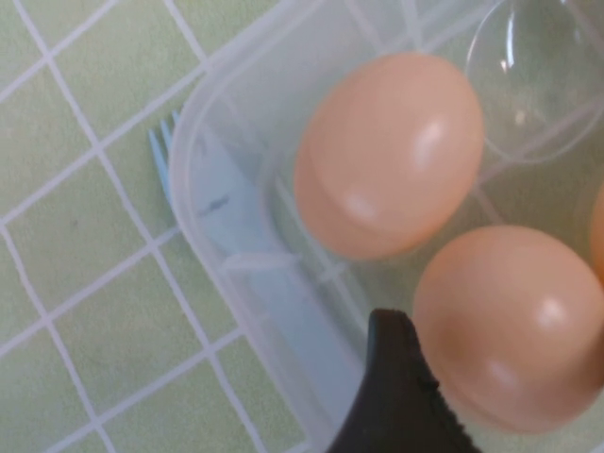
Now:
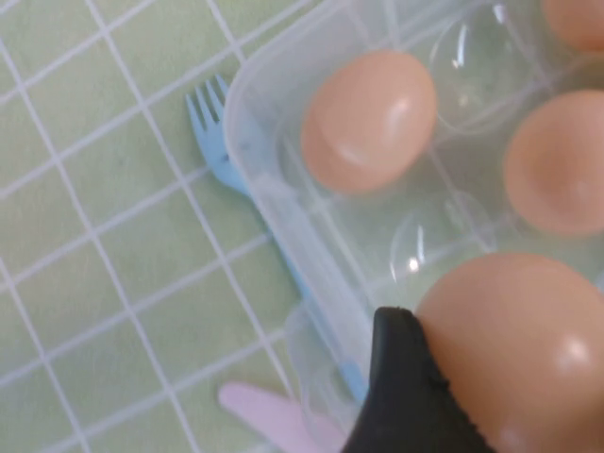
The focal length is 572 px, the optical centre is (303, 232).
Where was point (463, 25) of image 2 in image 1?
[511, 12]
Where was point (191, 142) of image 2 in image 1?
[159, 194]
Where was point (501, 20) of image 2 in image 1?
[563, 0]
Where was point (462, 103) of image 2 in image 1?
[519, 120]
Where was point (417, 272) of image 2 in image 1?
hidden
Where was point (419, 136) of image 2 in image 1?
[462, 180]
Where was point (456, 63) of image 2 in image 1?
[505, 65]
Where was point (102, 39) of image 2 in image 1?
[46, 67]
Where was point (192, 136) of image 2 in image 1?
[161, 185]
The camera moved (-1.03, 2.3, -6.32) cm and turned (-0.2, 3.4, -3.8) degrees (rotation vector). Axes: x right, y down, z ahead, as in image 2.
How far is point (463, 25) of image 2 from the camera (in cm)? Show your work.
Same point in image 1: (511, 12)
Lens distortion: small
Without the rotation = (511, 12) rotated by (0.2, -3.4, 3.8) degrees = (487, 27)
Parallax in x = 487 - 463 = 24 px
Pixels from centre = 487 - 303 = 184 px
Depth = (focal length × move right - pixels from centre × move ahead) / parallax = (572 × (-1.03) - 184 × (-6.32)) / 24 = (-589.16 - (-1162.88)) / 24 = 573.72 / 24 = 23.9 cm
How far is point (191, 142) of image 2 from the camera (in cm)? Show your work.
Same point in image 1: (159, 194)
Lens distortion: small
Without the rotation = (159, 194) rotated by (0.2, -3.4, 3.8) degrees = (125, 181)
Parallax in x = 125 - 191 = -66 px
Pixels from centre = 125 - 303 = -178 px
Depth = (focal length × move right - pixels from centre × move ahead) / parallax = (572 × (-1.03) - (-178) × (-6.32)) / (-66) = (-589.16 - 1124.96) / (-66) = -1714.12 / (-66) = 26.0 cm
